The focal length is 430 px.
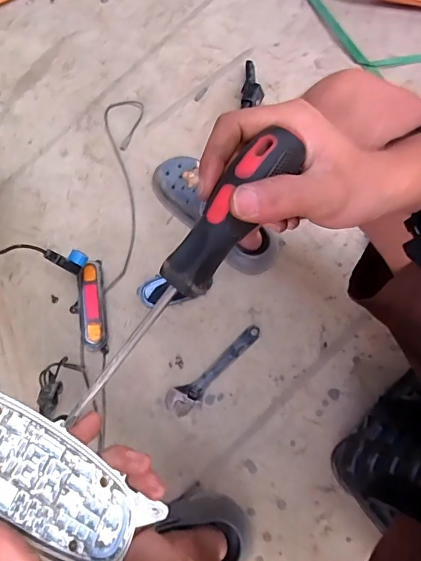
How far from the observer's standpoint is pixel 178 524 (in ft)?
2.106

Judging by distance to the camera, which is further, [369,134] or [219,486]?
[219,486]

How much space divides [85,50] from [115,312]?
24.47 inches

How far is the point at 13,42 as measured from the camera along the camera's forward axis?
0.937 m

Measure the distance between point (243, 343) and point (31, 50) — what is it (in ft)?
2.663

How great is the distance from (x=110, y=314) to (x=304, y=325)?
0.335 metres

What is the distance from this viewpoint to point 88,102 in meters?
0.885

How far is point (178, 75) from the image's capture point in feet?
2.974

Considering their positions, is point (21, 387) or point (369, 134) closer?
point (369, 134)

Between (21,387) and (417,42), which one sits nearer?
(21,387)

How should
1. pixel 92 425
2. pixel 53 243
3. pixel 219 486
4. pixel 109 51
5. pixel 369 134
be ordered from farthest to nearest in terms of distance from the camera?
1. pixel 109 51
2. pixel 53 243
3. pixel 219 486
4. pixel 369 134
5. pixel 92 425

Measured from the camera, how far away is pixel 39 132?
0.871 m

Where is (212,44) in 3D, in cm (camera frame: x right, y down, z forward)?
(0.5, -53.8, 92.8)

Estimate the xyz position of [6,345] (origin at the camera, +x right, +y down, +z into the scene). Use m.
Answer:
(-0.364, 0.113, 0.754)

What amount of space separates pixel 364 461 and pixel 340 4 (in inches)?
37.67

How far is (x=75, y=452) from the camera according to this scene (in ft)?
0.796

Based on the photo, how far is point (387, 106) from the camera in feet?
1.127

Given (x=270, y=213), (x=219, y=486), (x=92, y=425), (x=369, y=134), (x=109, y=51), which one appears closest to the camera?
(x=270, y=213)

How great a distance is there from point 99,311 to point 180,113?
18.30 inches

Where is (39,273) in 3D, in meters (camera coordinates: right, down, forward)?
(-0.313, -0.014, 0.765)

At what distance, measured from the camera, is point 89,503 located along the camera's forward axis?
238mm

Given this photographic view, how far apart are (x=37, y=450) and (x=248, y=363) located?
1.744 ft

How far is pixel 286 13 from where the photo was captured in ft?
3.162
